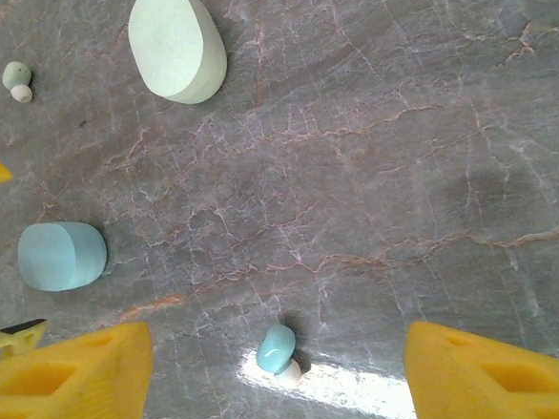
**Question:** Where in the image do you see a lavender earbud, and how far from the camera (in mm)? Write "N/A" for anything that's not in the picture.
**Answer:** N/A

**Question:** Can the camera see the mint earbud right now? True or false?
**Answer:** true

